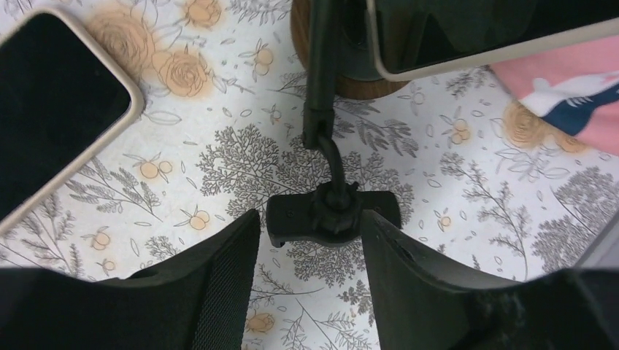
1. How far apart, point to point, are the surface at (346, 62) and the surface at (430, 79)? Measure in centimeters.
6.2 cm
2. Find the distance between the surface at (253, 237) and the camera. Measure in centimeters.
13.5 cm
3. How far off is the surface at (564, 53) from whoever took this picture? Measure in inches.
6.9 in
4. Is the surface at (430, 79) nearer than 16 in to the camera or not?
Yes
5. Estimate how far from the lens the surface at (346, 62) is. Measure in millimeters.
196 mm
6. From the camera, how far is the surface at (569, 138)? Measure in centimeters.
23.2 cm
